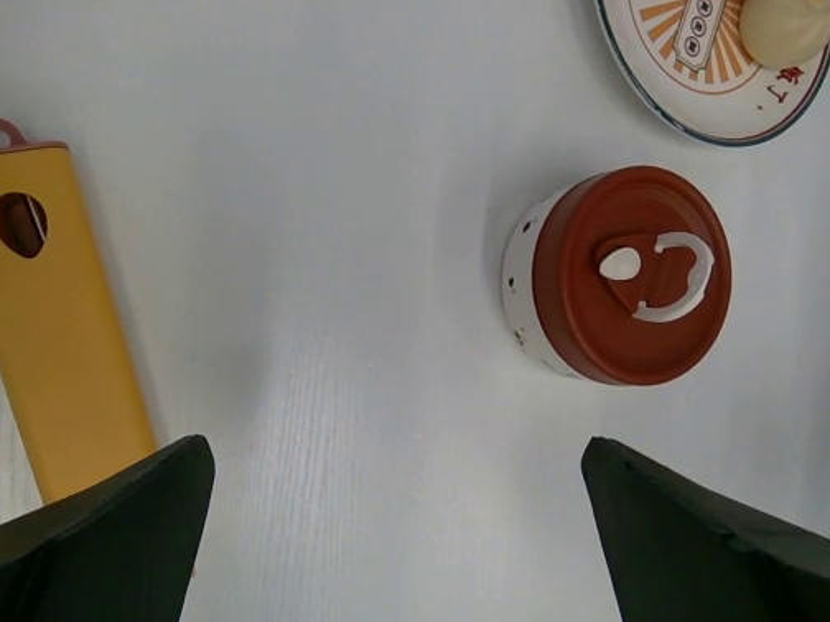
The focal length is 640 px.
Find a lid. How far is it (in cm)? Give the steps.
Position in the image: (618, 211)
Opposite edges: (632, 168), (632, 384)
Span in the image = 384 - 168 = 216 px
Physical span ~ 10.9 cm
Depth = focal length * physical span / span in the image = 640 * 10.9 / 216 = 32.3 cm
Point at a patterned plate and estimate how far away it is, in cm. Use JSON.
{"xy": [669, 22], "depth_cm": 39.8}
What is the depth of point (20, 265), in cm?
26.2
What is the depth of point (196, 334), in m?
0.313
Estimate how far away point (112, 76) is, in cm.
29.3
